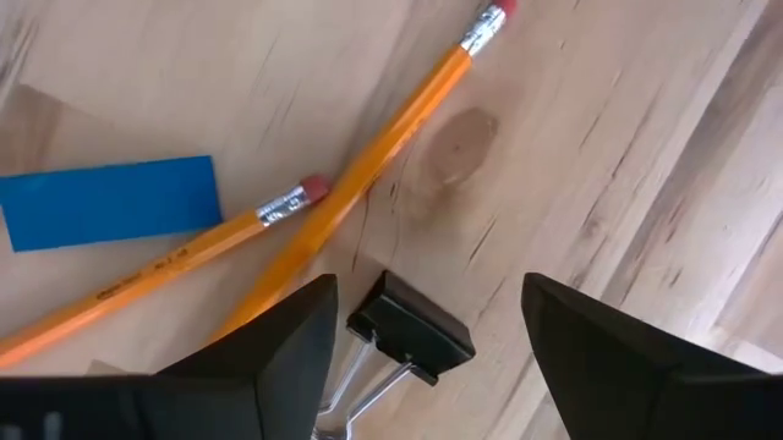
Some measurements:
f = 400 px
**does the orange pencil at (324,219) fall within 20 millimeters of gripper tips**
no

